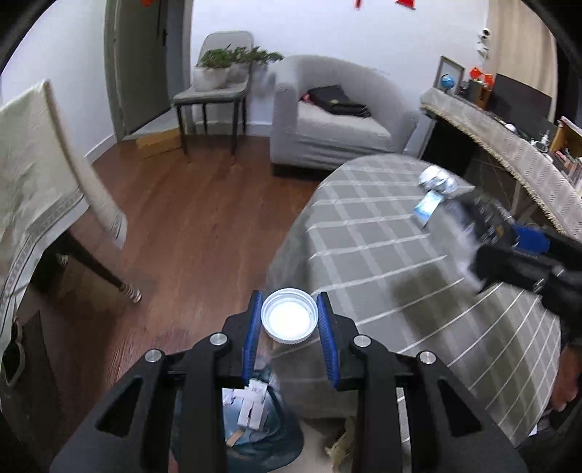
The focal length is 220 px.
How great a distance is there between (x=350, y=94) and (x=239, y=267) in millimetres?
1214

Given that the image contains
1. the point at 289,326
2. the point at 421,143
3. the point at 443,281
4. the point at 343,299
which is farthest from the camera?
the point at 421,143

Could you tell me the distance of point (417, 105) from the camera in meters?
1.265

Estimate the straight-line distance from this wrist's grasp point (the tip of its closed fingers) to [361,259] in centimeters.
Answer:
8.5

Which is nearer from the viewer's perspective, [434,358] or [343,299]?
[434,358]

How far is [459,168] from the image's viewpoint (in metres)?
1.296

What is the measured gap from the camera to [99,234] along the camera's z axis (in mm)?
794

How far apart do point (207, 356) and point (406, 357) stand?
0.075 meters

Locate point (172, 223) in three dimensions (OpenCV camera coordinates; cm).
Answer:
(-51.5, -7.7, 88.8)

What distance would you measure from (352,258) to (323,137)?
2.998 feet

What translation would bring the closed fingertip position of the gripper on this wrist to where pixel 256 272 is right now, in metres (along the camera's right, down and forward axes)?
(-0.116, 0.077, 0.647)

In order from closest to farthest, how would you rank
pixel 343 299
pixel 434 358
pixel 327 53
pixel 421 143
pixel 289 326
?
pixel 434 358 → pixel 289 326 → pixel 343 299 → pixel 327 53 → pixel 421 143

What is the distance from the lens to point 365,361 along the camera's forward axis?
0.068 metres

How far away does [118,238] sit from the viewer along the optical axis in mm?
409

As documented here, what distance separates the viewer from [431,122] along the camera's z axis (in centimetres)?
112.6

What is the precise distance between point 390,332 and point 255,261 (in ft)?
2.281

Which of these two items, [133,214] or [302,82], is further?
[302,82]

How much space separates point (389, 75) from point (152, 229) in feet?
5.710

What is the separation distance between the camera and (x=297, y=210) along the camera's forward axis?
101.7cm

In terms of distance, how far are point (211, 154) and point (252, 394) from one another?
1.339 m

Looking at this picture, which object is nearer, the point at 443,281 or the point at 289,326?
the point at 289,326

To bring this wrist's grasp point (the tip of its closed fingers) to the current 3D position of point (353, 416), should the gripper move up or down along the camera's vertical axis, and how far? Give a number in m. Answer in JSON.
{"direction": "down", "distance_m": 0.097}

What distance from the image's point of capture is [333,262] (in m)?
0.181

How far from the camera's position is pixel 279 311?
11.8 cm

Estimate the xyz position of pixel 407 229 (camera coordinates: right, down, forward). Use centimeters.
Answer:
(13.1, -1.3, 22.2)

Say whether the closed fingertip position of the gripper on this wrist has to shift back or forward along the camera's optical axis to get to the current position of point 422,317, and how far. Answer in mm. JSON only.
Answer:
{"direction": "forward", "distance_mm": 22}

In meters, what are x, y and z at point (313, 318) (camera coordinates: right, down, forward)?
(0.013, 0.043, 0.118)
